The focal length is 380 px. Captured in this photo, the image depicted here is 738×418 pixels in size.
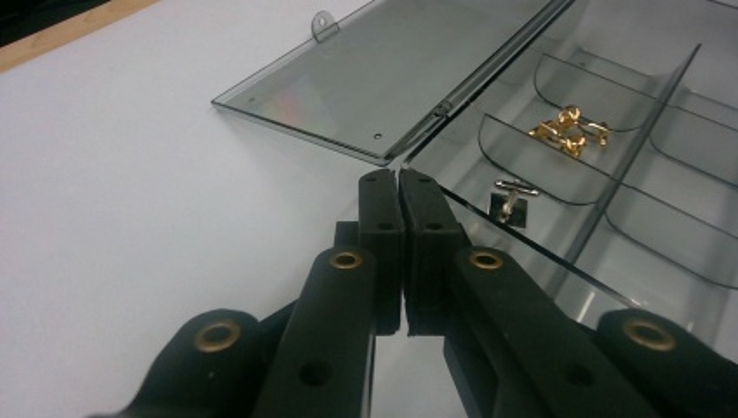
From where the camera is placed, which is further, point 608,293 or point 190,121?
point 190,121

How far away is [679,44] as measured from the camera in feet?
0.653

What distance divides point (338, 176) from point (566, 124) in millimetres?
115

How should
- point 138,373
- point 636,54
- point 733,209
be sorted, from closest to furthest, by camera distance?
point 138,373 < point 733,209 < point 636,54

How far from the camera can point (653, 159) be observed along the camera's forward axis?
0.182 meters

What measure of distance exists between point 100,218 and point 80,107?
0.084 m

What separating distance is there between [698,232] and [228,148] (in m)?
0.216

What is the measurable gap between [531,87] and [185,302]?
0.199 meters

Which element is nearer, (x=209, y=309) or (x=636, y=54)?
(x=209, y=309)

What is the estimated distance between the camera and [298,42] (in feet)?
0.792

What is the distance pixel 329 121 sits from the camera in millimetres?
200

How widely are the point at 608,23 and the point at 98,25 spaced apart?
35.3cm

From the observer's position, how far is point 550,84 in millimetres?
212

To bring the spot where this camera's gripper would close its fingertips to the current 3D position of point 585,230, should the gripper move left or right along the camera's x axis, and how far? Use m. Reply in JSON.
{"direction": "right", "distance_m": 0.081}

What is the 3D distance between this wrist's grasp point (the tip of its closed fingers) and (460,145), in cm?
8.3

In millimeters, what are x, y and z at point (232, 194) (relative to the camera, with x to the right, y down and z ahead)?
(-63, -7, 173)

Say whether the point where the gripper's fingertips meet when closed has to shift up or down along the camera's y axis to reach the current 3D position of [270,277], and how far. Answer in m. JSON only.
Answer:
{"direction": "down", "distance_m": 0.025}

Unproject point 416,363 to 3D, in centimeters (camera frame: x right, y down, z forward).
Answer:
(1.7, 5.4, 13.1)

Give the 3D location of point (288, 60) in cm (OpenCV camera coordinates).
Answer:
(-5.0, -9.1, 23.0)

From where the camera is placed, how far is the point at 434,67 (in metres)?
0.226

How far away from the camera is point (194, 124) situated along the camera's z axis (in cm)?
19.9

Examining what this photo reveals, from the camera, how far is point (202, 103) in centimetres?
20.9

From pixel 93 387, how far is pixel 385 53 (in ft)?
0.712

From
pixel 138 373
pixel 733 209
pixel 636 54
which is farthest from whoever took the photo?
pixel 636 54

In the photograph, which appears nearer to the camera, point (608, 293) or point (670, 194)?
point (608, 293)

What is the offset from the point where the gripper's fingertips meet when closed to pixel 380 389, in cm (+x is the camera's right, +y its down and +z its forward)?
(-0.6, 5.9, 1.5)

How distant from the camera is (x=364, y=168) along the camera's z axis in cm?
18.3
